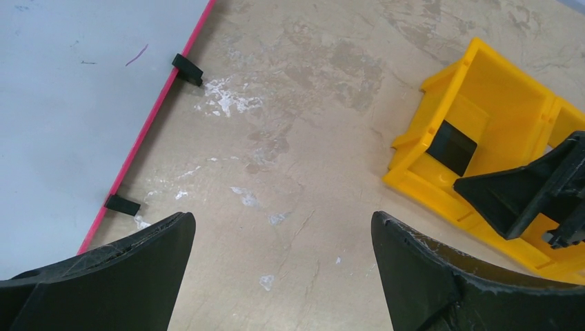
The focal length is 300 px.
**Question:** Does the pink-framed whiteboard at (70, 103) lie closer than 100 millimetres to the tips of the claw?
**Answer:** nope

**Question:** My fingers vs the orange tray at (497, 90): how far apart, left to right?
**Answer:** right by 258 millimetres

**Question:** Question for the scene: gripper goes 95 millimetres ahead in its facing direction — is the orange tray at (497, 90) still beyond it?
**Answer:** yep

